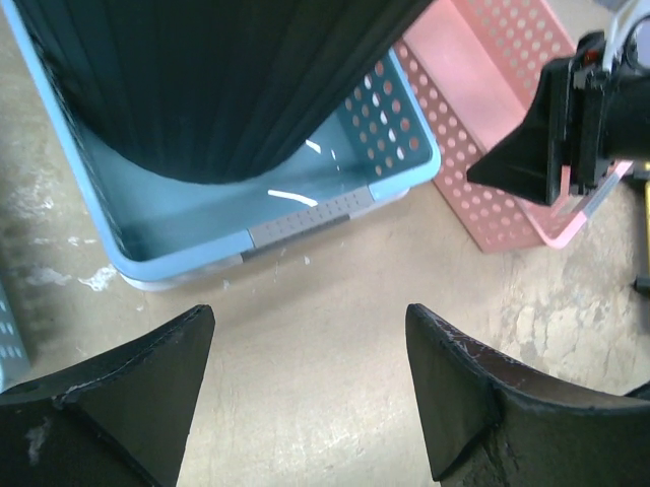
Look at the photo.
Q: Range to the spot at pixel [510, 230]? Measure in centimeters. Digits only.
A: 36.9
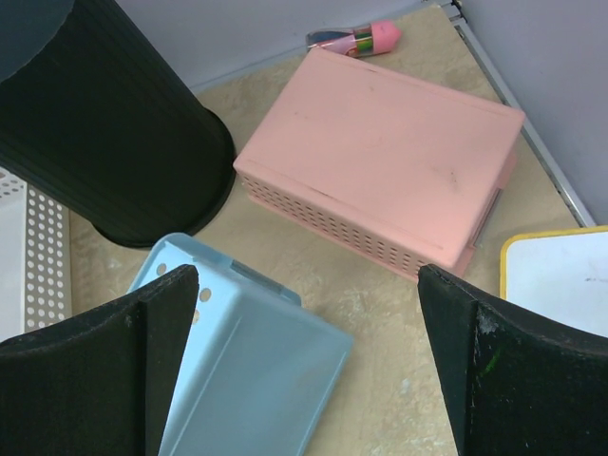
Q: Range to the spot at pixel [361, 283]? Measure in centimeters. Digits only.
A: 44.2
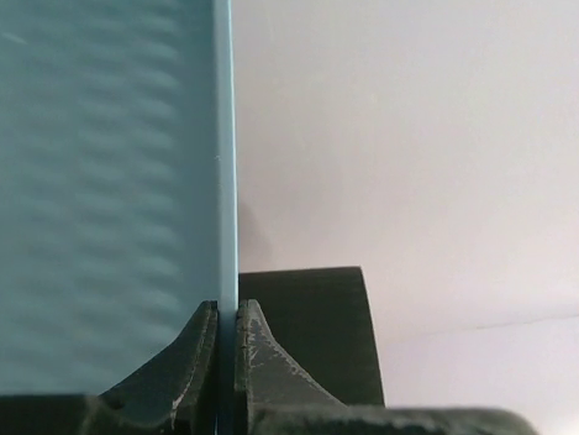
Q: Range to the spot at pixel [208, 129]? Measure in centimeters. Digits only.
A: 23.0
